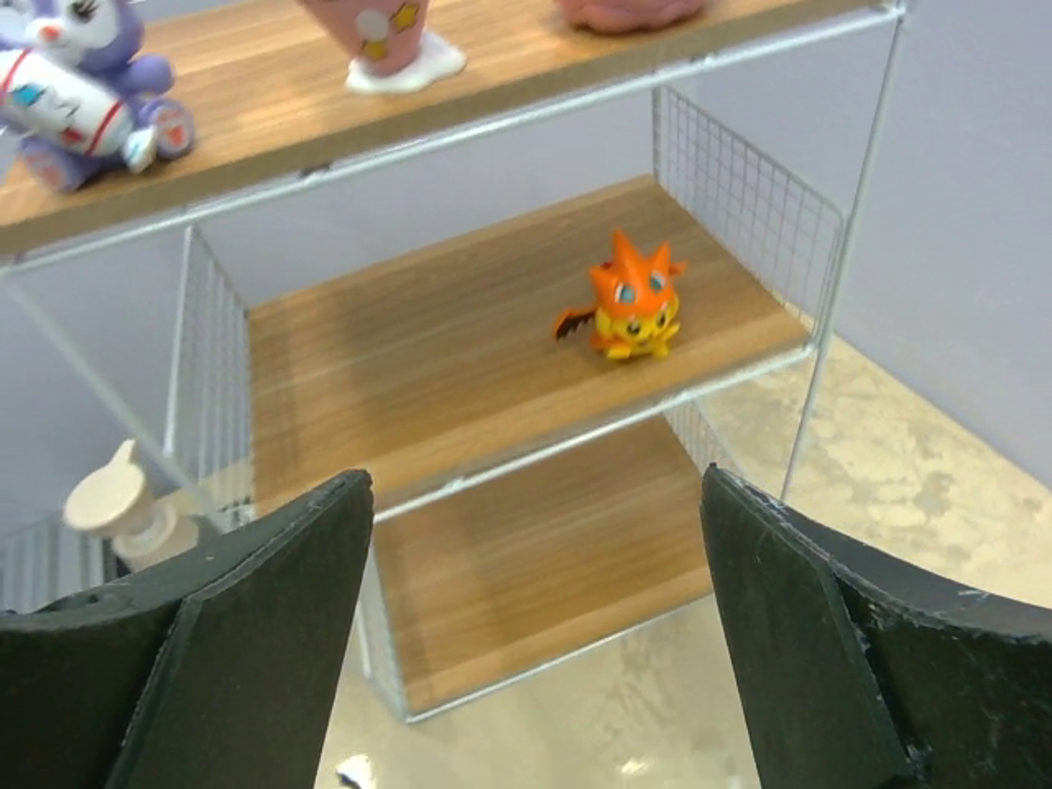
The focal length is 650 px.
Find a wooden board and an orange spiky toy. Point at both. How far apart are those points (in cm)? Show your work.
Wooden board: at (418, 370), depth ≈ 35.6 cm
Orange spiky toy: at (633, 311), depth ≈ 28.9 cm
Gap in the image plane ≈ 11.1 cm
Depth gap = 35.6 - 28.9 = 6.7 cm
Total distance = √(gap in the image plane² + depth gap²) = √(11.1² + 6.7²) = 13.0 cm
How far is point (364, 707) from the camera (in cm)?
48.5
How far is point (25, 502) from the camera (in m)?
0.626
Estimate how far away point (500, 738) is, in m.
0.458
